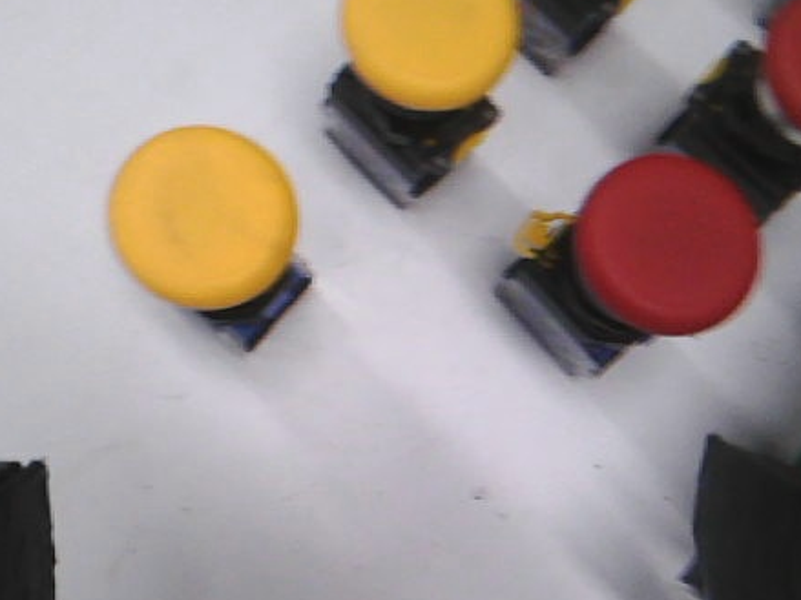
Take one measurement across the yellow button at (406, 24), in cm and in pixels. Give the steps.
True size ~ 3.7 cm
Endpoints: (343, 24), (519, 24)
Size in pixels = 519 - 343 = 176 px
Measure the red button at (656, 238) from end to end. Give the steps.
True size ~ 3.7 cm
Endpoints: (587, 204), (750, 286)
Size in pixels = sqrt((750 - 587)**2 + (286 - 204)**2) = 182 px
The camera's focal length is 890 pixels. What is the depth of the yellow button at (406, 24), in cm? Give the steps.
Depth = focal length * true size / size in pixels = 890 * 3.7 / 176 = 18.7 cm
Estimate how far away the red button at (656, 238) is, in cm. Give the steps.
Depth = focal length * true size / size in pixels = 890 * 3.7 / 182 = 18.1 cm
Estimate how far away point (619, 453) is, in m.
0.247
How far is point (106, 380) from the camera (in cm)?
24.0
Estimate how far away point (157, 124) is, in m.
0.254
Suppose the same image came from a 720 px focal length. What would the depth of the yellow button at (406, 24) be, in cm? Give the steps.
Depth = focal length * true size / size in pixels = 720 * 3.7 / 176 = 15.1 cm
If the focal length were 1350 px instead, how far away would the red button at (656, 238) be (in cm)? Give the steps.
Depth = focal length * true size / size in pixels = 1350 * 3.7 / 182 = 27.4 cm
